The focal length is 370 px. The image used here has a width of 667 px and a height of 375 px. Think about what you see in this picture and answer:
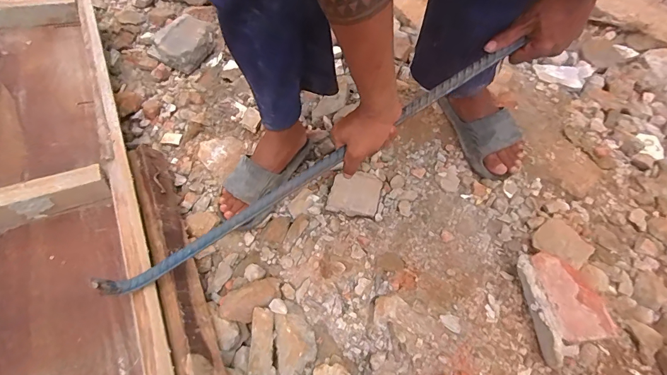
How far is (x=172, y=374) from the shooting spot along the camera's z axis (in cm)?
47.3

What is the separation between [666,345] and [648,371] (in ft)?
0.19

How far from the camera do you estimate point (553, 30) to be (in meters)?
0.53

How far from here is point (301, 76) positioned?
1.932 ft

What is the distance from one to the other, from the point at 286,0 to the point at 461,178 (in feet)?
1.54

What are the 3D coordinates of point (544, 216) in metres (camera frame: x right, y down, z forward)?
(0.388, 0.053, 0.708)

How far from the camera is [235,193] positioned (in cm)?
65.4

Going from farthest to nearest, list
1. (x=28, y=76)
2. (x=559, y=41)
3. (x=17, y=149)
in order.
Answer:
1. (x=28, y=76)
2. (x=17, y=149)
3. (x=559, y=41)

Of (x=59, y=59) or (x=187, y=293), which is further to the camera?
(x=59, y=59)

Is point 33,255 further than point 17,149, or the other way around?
point 17,149

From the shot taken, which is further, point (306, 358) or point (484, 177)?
point (484, 177)

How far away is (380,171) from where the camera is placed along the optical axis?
29.15 inches

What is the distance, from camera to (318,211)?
673mm

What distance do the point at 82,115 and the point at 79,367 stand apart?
49.2 centimetres

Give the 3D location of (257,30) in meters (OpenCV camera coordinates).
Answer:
(-0.101, -0.209, 0.474)

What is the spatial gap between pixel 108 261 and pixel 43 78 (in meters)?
0.50

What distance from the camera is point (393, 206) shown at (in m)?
0.69

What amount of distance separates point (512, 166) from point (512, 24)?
0.953 feet

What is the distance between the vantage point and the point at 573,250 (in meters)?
0.66

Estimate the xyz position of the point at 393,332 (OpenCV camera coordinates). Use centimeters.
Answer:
(8.4, 20.6, 54.0)

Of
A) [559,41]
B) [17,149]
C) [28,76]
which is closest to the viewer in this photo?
[559,41]

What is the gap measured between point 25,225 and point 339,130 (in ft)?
1.83

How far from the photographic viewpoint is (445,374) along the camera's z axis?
527 millimetres
